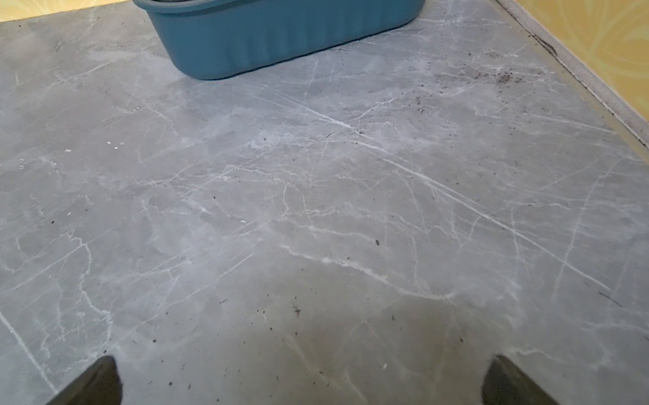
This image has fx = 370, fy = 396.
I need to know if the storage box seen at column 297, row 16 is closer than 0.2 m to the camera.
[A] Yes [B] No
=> [B]
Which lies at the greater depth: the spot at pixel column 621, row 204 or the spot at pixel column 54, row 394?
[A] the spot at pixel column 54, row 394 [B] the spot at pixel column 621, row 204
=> [B]
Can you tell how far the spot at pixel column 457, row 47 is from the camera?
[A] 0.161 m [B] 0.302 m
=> [B]
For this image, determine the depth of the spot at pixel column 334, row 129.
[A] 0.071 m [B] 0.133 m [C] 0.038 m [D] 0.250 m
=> [D]
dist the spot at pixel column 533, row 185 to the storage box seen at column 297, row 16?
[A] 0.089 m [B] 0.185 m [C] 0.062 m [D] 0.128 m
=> [B]
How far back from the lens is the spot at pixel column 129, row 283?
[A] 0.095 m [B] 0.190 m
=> [B]
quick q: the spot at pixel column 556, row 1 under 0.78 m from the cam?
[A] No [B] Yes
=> [B]
